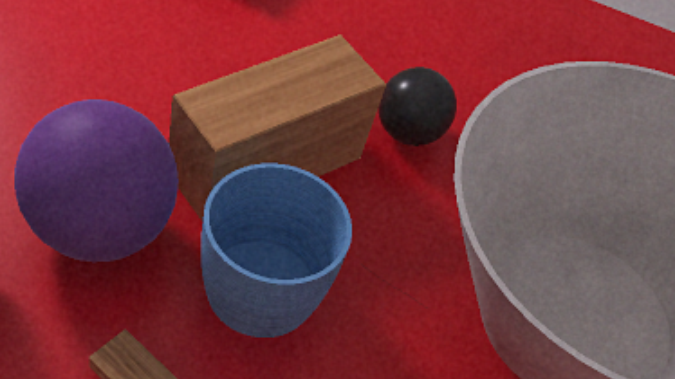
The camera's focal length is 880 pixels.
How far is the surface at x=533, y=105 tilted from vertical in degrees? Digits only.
25
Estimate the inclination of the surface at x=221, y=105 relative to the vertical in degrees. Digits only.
90
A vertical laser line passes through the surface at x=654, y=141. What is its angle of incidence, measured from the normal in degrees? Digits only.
65
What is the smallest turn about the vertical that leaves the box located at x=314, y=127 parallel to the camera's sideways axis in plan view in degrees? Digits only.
36
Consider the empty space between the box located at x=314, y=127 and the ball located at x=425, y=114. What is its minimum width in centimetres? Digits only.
1.4
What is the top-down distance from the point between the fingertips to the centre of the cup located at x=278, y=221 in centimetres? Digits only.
18.6
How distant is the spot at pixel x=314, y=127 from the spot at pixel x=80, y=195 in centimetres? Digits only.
11.8
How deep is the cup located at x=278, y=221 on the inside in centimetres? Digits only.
4.9
